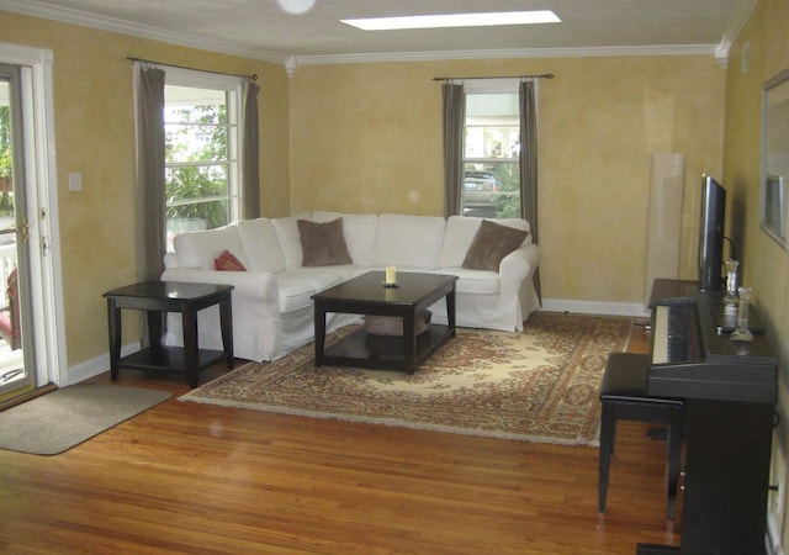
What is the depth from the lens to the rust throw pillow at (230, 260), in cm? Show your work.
Opposite edges: (214, 267), (246, 268)
Real span parallel to the image plane ~ 24.0 cm
Span in pixels = sqrt((246 - 214)**2 + (268 - 267)**2) = 32 px
Focal length ~ 840 px
Distance from the camera = focal length * real span / span in pixels = 840 * 24.0 / 32 = 630.0 cm
